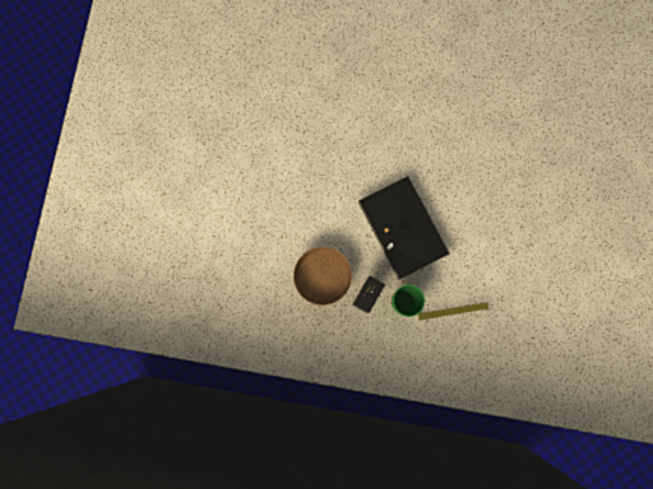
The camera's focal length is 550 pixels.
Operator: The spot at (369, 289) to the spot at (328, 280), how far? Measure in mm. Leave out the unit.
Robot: 118
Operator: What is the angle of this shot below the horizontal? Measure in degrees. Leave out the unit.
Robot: 83
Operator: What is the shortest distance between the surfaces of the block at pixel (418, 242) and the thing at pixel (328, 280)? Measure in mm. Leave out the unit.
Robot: 73
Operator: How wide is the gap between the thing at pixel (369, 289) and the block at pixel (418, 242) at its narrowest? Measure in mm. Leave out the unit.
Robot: 36
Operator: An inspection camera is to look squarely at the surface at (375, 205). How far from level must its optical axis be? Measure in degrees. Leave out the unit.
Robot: 90
